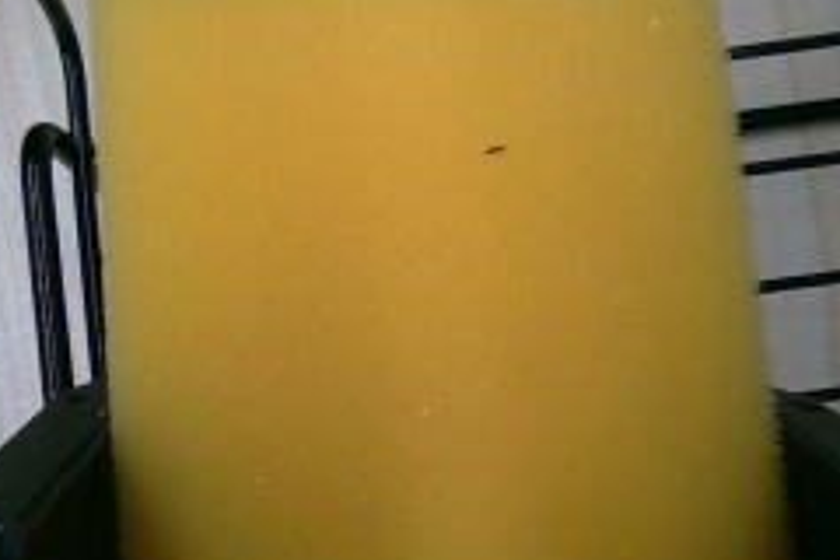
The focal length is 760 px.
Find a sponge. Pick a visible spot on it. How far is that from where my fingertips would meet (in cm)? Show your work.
Where the fingertips would meet: at (411, 418), depth ≈ 11.2 cm
Sponge: at (425, 362), depth ≈ 6.9 cm
Ahead = object depth - fingertip depth = 6.9 - 11.2 = -4.3 cm
Right of the fingertips ≈ -0.2 cm
Down from the fingertips ≈ -0.8 cm
Distance = √(ahead² + right² + down²) = √((-4.3)² + (-0.2)² + (-0.8)²) = 4.4 cm
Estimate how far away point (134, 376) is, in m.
0.08
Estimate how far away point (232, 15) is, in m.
0.07
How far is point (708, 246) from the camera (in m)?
0.07
